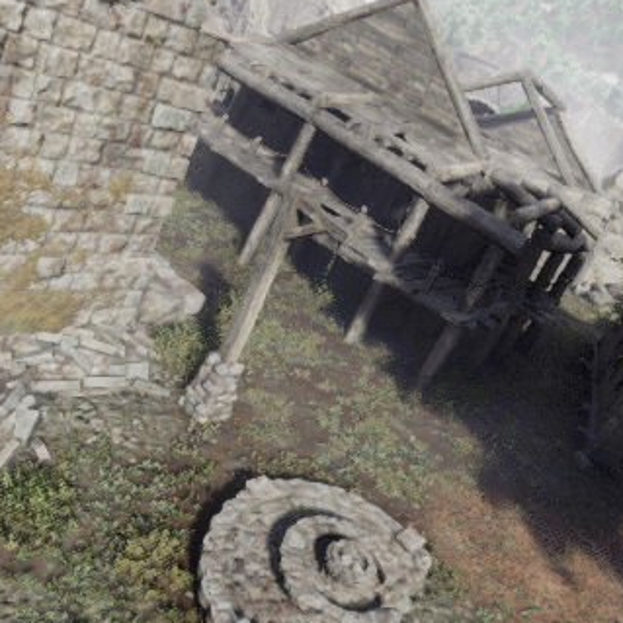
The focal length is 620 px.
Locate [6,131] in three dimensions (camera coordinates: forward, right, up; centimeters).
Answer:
(923, -424, 252)

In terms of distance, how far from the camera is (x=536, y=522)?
42.5 feet

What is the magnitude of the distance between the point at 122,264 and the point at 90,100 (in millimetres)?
3252

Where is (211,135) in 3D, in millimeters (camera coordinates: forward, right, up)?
(19686, -2985, 5400)

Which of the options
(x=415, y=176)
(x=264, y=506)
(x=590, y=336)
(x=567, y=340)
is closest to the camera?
(x=264, y=506)

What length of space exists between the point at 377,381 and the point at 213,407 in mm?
5358

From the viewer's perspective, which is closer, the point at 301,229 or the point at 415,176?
the point at 301,229

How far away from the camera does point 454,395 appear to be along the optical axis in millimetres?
16291

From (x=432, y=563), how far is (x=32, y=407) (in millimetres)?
7223

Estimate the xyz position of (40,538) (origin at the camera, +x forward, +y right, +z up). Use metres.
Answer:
(8.48, -3.54, -2.99)

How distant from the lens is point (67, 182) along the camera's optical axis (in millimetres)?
10344

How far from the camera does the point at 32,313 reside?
11346 millimetres

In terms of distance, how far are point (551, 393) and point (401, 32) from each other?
39.3 feet

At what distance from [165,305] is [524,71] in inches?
760

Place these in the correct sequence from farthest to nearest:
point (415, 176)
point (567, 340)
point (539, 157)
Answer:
point (539, 157)
point (567, 340)
point (415, 176)

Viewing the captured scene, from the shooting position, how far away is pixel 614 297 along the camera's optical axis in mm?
31063

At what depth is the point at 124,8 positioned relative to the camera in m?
9.34

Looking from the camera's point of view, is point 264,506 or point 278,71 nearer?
point 264,506

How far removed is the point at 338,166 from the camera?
19.4 metres

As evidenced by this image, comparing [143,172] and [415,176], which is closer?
[143,172]

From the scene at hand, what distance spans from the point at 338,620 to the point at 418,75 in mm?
15153

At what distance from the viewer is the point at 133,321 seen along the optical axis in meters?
13.5

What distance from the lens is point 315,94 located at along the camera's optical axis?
685 inches
